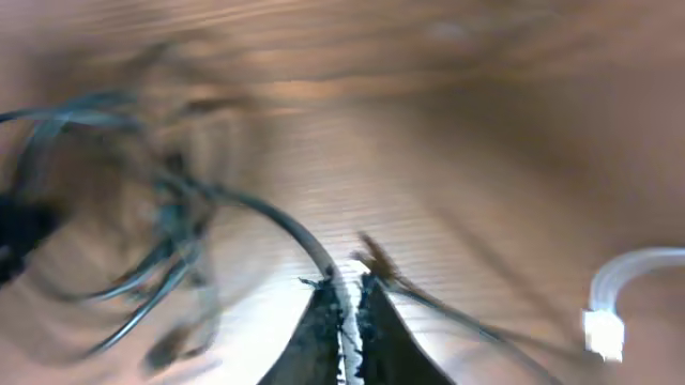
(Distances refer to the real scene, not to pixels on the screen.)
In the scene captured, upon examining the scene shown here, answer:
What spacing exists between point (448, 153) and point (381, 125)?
0.052m

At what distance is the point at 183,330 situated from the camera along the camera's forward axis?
0.873 ft

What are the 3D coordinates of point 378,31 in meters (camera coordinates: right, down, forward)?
(0.029, -0.118, 0.256)

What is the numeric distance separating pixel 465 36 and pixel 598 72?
9.3 cm

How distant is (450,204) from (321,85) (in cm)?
12.8

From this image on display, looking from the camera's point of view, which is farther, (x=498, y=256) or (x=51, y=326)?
(x=51, y=326)

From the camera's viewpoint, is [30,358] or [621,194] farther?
[30,358]

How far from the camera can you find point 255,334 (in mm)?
259

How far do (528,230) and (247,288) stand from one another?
0.672 feet

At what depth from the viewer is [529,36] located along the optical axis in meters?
0.242

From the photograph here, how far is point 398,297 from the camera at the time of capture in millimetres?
246

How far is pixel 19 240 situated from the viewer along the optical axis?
0.241 metres

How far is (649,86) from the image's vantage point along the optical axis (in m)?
0.231

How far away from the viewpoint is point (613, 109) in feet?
0.764

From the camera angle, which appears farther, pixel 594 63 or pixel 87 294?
pixel 87 294

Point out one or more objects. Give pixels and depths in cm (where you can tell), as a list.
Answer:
- white plug (605,332): 22.7 cm
- white cable (642,258)

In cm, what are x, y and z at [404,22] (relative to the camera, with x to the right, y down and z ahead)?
(4.7, -12.4, 25.4)

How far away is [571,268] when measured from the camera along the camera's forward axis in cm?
23.2
